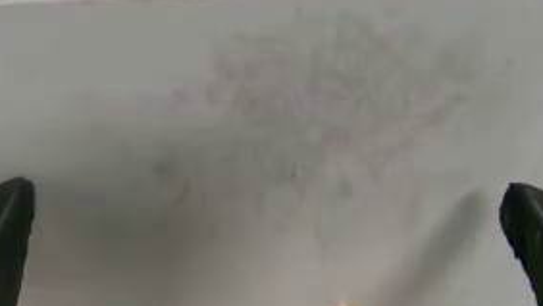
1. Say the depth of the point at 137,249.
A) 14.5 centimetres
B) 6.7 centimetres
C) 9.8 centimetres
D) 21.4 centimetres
A
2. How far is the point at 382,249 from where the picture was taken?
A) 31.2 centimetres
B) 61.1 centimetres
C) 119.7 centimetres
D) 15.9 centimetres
D
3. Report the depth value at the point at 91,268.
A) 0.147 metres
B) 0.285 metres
A
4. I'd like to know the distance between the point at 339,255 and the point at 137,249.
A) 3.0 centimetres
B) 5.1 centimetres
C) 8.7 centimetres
B
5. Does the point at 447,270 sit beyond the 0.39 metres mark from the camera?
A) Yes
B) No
B
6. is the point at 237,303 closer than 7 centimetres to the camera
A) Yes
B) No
B
